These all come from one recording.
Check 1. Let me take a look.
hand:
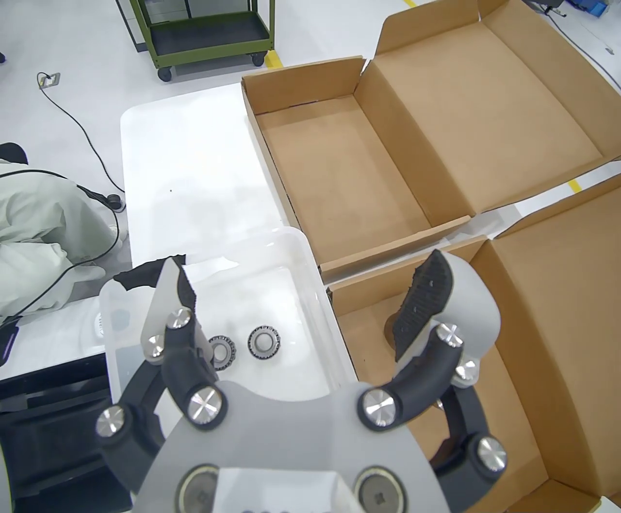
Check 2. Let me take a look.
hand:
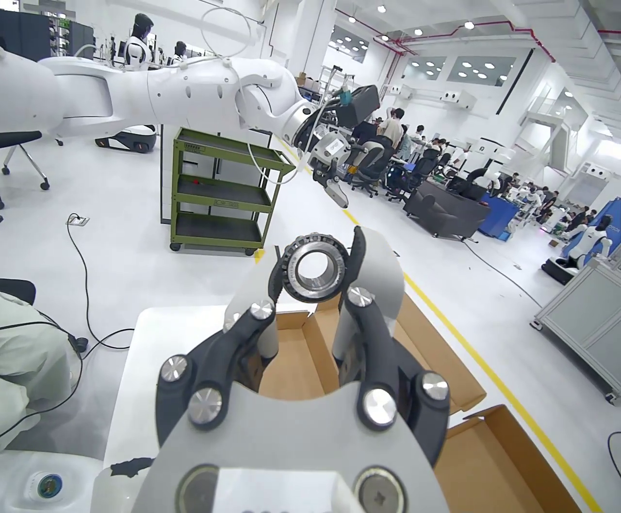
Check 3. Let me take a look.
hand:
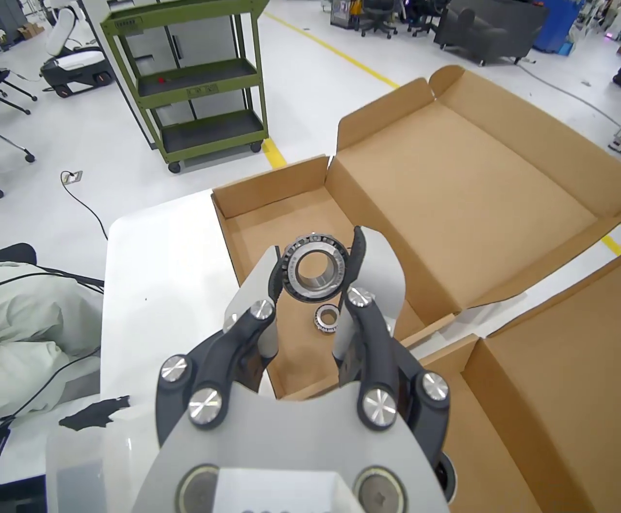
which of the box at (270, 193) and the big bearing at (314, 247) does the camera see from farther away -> The box
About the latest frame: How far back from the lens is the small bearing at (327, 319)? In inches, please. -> 12.1 in
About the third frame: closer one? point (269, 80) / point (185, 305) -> Point (185, 305)
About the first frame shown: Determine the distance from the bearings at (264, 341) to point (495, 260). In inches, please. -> 11.4 in
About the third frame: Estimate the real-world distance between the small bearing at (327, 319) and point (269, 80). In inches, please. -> 92.4 in
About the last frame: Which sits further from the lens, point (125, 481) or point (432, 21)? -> Point (432, 21)
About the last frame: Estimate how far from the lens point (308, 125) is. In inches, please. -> 62.4 in
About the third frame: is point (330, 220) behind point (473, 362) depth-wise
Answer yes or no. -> Yes
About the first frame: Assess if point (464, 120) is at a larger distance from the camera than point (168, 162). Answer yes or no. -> No
